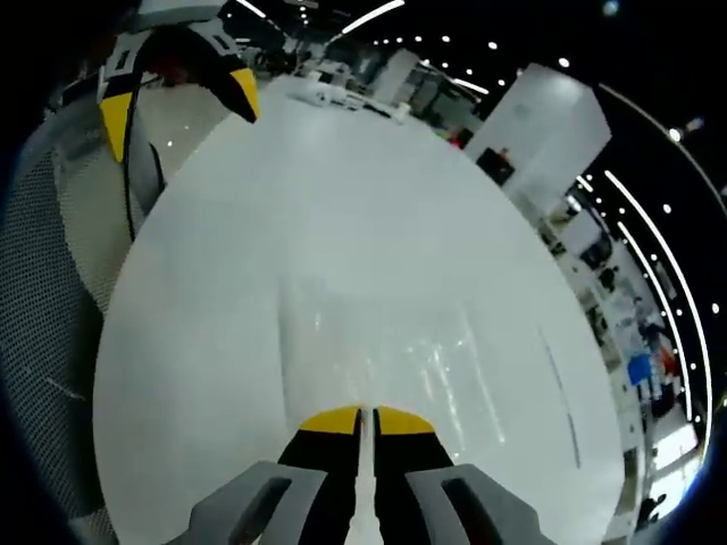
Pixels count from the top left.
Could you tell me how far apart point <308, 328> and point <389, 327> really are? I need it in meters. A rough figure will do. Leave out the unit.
0.07
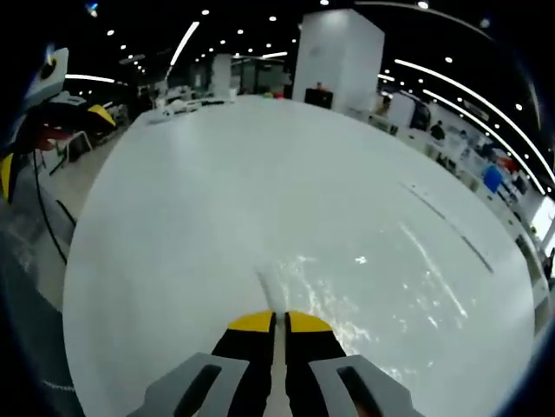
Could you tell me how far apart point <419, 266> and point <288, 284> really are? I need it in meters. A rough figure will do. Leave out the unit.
0.15
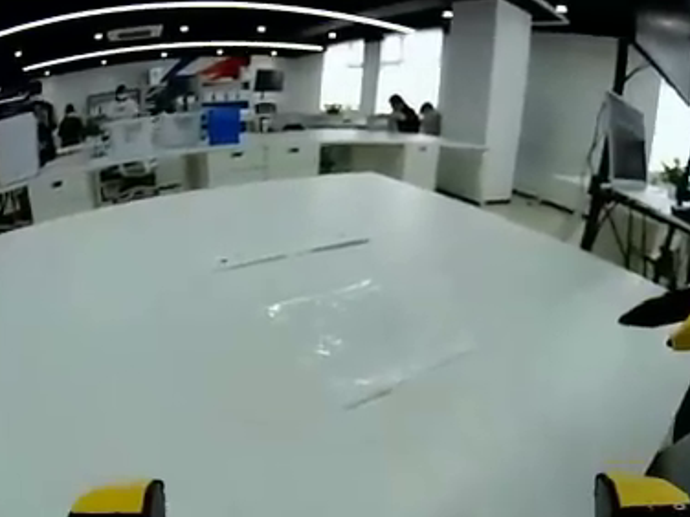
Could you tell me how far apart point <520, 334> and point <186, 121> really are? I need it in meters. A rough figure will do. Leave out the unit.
2.49
